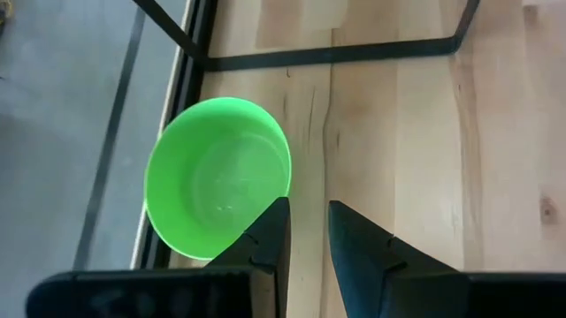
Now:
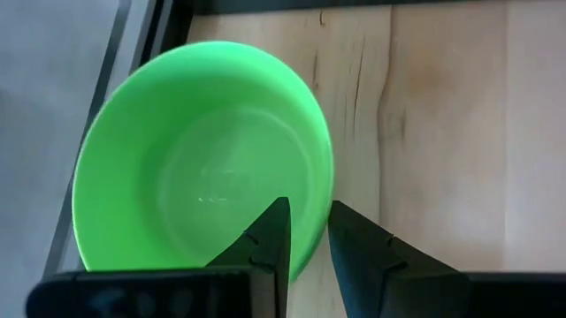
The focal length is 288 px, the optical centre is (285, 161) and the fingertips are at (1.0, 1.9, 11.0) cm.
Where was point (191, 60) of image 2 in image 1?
[210, 108]
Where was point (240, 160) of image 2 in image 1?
[242, 169]
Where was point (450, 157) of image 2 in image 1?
[366, 158]
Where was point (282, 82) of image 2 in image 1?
[265, 119]
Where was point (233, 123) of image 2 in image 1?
[234, 142]
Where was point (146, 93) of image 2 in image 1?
[181, 129]
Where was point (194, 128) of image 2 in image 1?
[209, 147]
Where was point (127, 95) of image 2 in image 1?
[171, 132]
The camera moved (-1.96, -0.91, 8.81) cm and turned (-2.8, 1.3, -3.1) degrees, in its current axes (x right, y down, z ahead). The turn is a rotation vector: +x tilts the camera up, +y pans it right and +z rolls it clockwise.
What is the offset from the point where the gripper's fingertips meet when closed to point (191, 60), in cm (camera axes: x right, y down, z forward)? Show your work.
Match in image 1: (210, 108)
Lens distortion: small
Corrected for the turn = (210, 108) rotated by (2.8, -1.3, 3.1) degrees = (206, 89)
Parallax in y = 89 - 60 = 29 px
Pixels from centre = 89 - 161 = -72 px
Depth = (focal length × move down - pixels from centre × move ahead) / parallax = (288 × (-0.91) - (-72) × 8.81) / 29 = (-262.08 - (-634.32)) / 29 = 372.24 / 29 = 12.8 cm
Right of the camera = (x - centre x) × depth / focal length = (191 - 285) × 12.8 / 288 = -4.2 cm
Down from the camera = (y - centre y) × depth / focal length = (60 - 161) × 12.8 / 288 = -4.5 cm
From the fingertips = (right, down, depth) - fingertips = (-4.2, -4.5, 12.8) - (1.0, 1.9, 11.0) = (-5.2, -6.4, 1.8) cm
Between the fingers? no
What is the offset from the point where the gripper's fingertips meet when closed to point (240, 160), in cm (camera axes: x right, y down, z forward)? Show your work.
Match in image 1: (242, 169)
Lens distortion: small, but the shift is too small to rely on once the turn is undone
Estimated depth ≈ 15.5 cm
Right of the camera = (x - centre x) × depth / focal length = (240 - 285) × 15.5 / 288 = -2.4 cm
Down from the camera = (y - centre y) × depth / focal length = (160 - 161) × 15.5 / 288 = -0.1 cm
From the fingertips = (right, down, depth) - fingertips = (-2.4, -0.1, 15.5) - (1.0, 1.9, 11.0) = (-3.4, -2.0, 4.5) cm
Between the fingers? no
